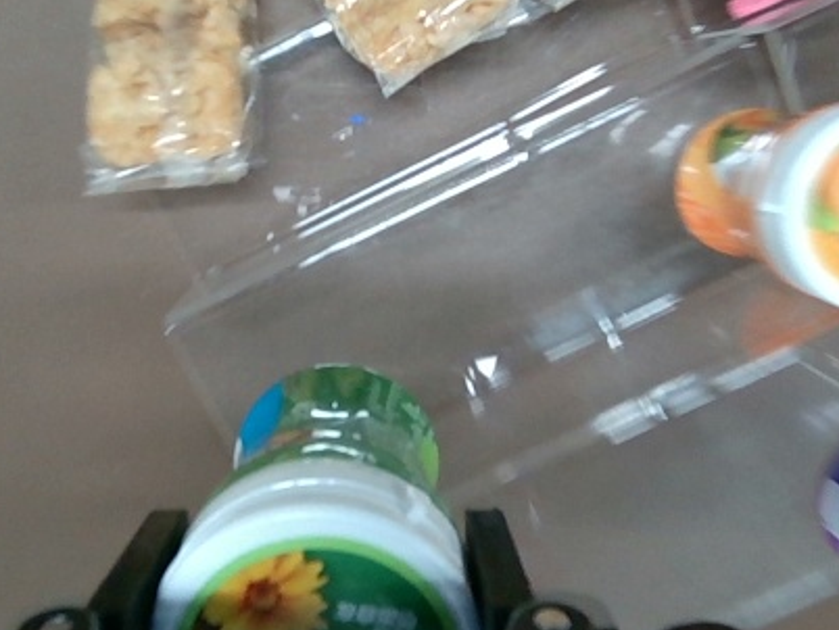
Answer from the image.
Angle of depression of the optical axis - 77 deg
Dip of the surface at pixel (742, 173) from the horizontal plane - 85 deg
